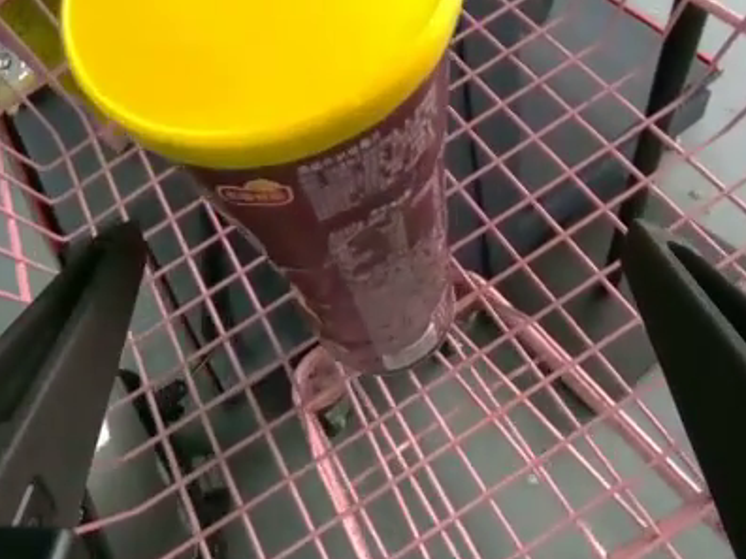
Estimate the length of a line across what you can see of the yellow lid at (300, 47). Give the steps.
Actual size ≈ 6.9 cm
Endpoints: (66, 47), (445, 47)
Apparent size = 445 - 66 = 379 px
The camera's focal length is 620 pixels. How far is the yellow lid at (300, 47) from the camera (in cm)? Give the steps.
Depth = focal length * actual size / apparent size = 620 * 6.9 / 379 = 11.3 cm
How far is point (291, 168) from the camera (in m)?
0.115
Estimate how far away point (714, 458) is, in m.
0.095
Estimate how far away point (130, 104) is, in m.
0.109
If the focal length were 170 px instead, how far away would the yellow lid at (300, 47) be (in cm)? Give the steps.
Depth = focal length * actual size / apparent size = 170 * 6.9 / 379 = 3.1 cm
